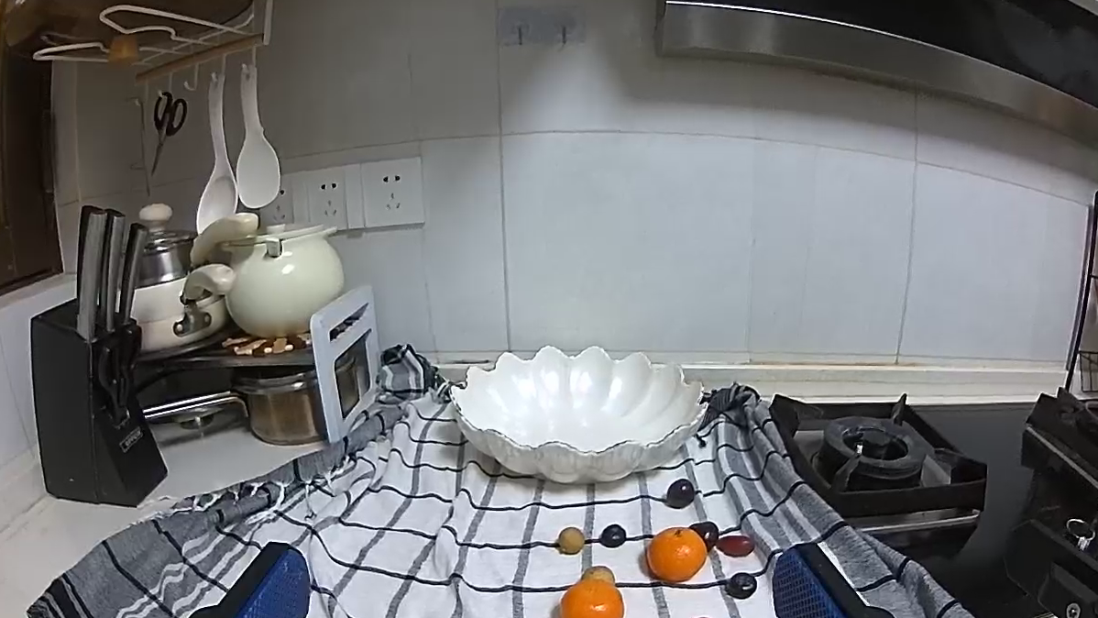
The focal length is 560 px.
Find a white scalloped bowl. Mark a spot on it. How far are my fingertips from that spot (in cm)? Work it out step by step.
Where the fingertips would meet: pixel (539, 532), depth: about 13.1 cm
White scalloped bowl: pixel (580, 419), depth: about 69.4 cm
Ahead = object depth - fingertip depth = 69.4 - 13.1 = 56.3 cm
Right of the fingertips: about 5.0 cm
Down from the fingertips: about 0.7 cm
Distance = sqrt(ahead^2 + right^2 + down^2) = sqrt(56.3^2 + 5.0^2 + 0.7^2) = 56.5 cm
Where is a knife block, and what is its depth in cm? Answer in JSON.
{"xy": [90, 396], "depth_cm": 45.0}
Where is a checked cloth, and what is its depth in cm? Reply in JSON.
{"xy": [411, 616], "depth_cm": 39.1}
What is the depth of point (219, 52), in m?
0.55
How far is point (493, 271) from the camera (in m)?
0.74
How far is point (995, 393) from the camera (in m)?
0.72
